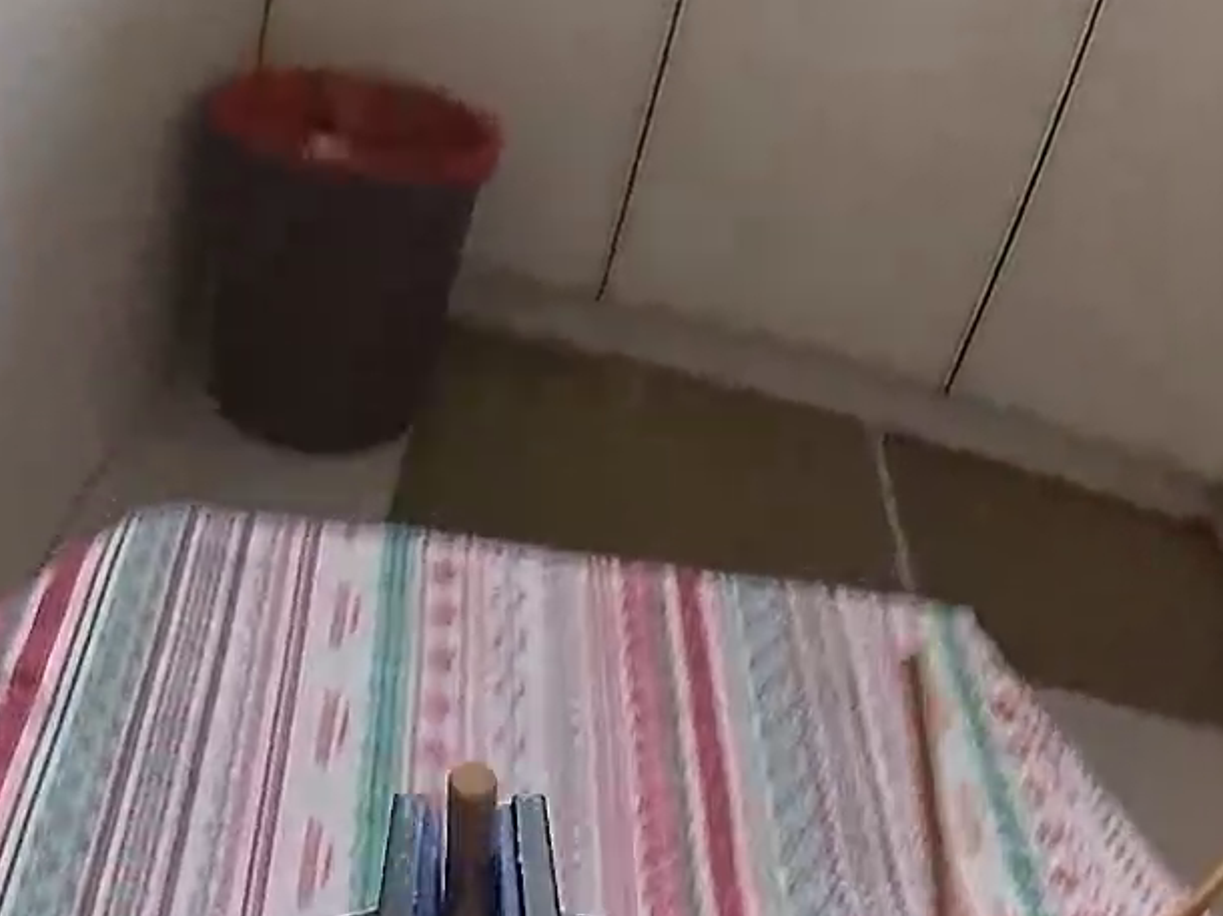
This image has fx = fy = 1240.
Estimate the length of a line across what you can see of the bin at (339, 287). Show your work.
Real span ~ 38.1 cm
Edge pixels: (248, 435), (364, 68)
Span in the image = sqrt((364 - 248)**2 + (435 - 68)**2) = 385 px
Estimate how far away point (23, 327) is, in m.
0.78
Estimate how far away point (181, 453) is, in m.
1.12
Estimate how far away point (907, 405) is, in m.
1.34
